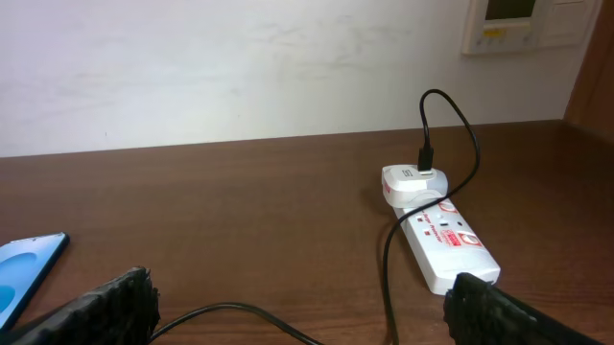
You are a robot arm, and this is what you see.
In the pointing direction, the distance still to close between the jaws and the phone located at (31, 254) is 21cm.
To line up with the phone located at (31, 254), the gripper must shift left.
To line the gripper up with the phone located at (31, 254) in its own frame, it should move 31cm to the left and 16cm down.
